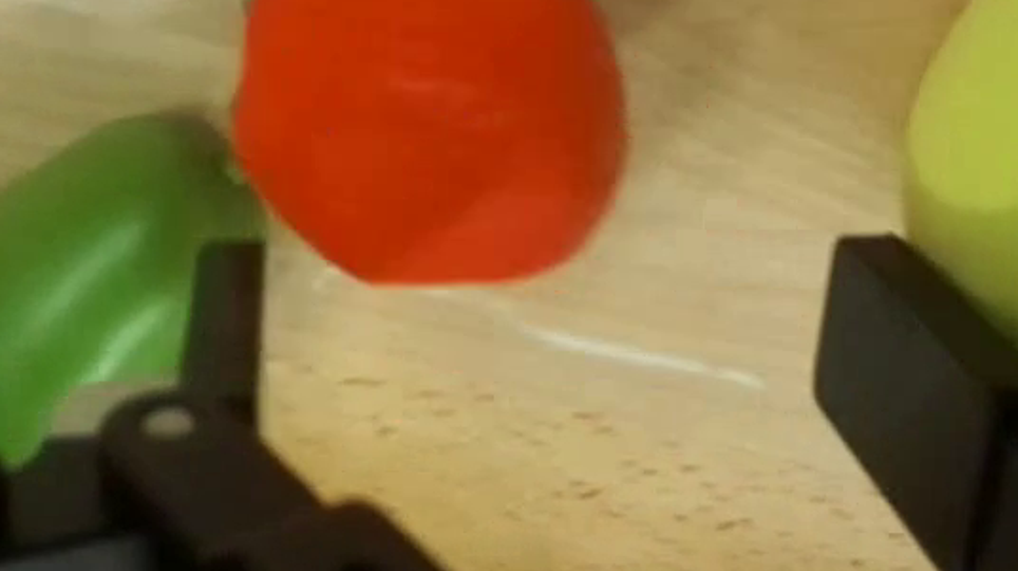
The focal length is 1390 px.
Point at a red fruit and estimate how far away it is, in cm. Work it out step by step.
Pixel: (430, 135)
Endpoints: (240, 84), (620, 84)
Apparent size = 620 - 240 = 380 px
Real size ≈ 4.3 cm
Distance from the camera = focal length · real size / apparent size = 1390 · 4.3 / 380 = 15.7 cm
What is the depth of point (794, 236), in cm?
20.1
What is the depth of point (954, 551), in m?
0.133
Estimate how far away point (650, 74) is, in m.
0.187
